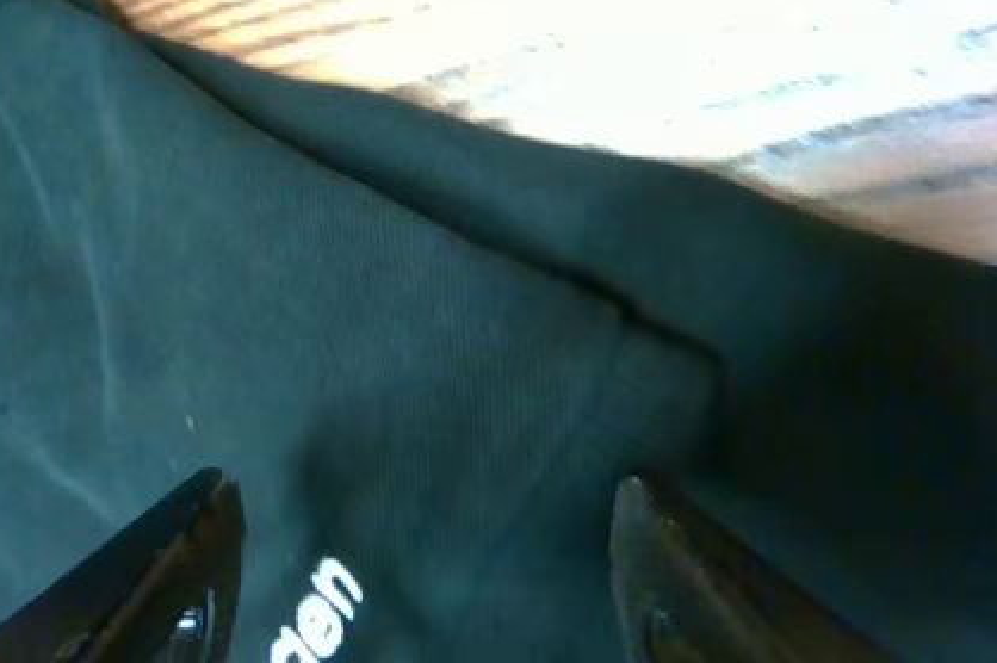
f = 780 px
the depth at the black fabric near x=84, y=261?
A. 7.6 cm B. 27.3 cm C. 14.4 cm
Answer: C
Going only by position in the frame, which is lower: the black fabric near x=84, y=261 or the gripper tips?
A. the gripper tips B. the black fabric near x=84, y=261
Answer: A
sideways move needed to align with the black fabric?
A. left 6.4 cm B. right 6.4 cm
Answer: A
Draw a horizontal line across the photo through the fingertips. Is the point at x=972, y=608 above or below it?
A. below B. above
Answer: A
